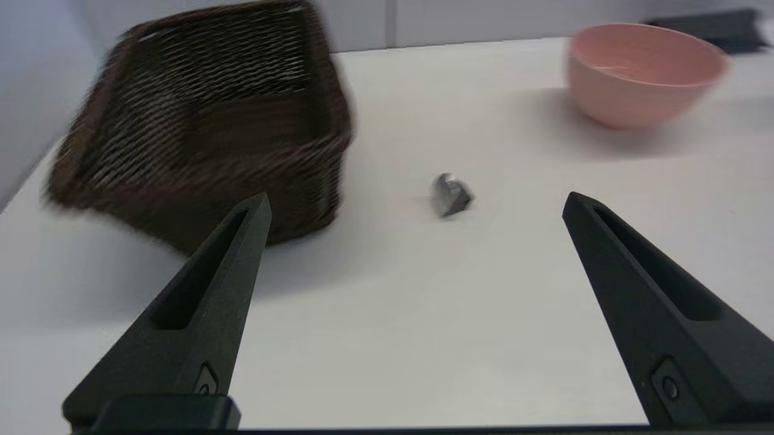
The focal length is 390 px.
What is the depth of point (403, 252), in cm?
32.0
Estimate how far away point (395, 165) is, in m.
0.40
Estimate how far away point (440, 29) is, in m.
0.58
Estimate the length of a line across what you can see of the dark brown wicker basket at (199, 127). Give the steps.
True size ≈ 20.4 cm
Edge pixels: (57, 150), (352, 111)
Size in the image = √((352 − 57)² + (150 − 111)²) = 298 px
